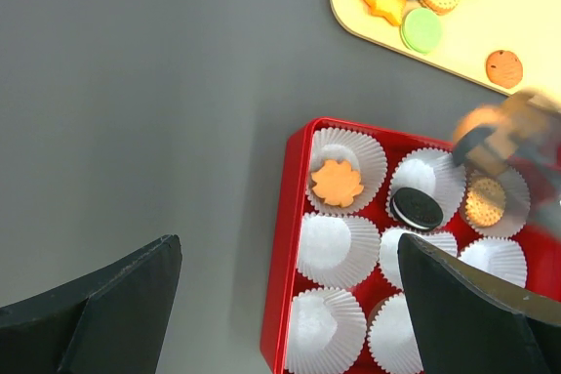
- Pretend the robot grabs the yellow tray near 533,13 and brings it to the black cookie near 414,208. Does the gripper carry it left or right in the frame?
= left
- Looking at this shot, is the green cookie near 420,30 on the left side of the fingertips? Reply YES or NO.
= NO
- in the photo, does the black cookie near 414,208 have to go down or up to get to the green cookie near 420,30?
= up
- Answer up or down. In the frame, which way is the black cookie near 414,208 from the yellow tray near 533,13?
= down
